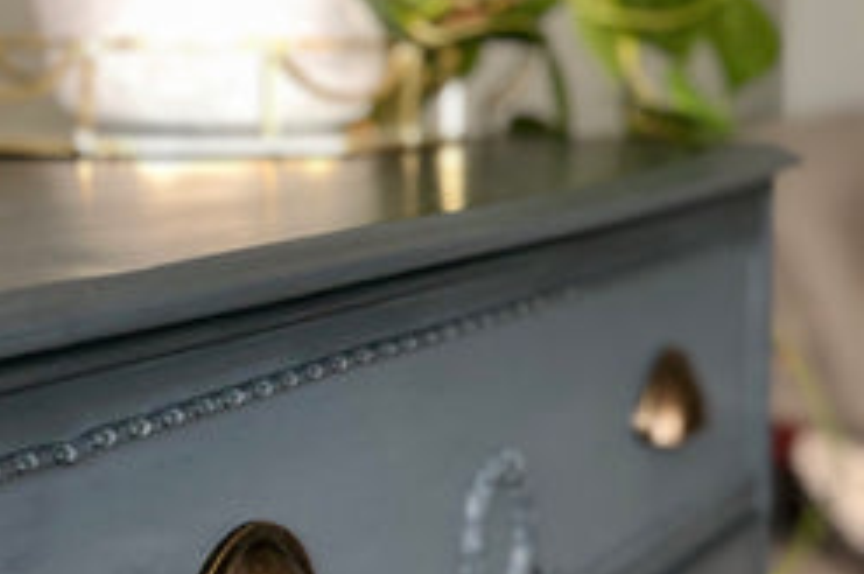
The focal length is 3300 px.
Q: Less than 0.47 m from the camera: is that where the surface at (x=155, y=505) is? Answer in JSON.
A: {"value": false}
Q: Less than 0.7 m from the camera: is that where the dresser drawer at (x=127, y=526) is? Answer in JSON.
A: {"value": false}
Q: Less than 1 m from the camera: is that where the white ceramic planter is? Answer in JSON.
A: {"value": false}
